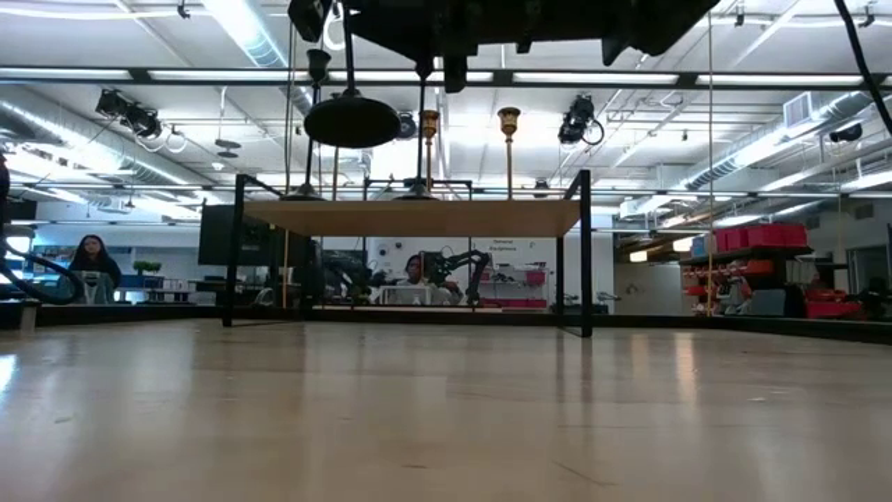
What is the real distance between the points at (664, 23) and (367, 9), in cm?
22.1
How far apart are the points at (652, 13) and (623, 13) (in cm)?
3.0
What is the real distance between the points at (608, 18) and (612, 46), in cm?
1.9
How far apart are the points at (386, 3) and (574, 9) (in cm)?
13.4
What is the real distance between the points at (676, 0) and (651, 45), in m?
0.043
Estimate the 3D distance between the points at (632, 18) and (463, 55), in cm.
14.0
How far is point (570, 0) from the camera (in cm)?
32.3
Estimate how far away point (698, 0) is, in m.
0.323
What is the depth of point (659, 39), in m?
0.360
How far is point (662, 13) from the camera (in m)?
0.333
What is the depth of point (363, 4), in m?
0.325
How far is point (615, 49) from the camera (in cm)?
33.6
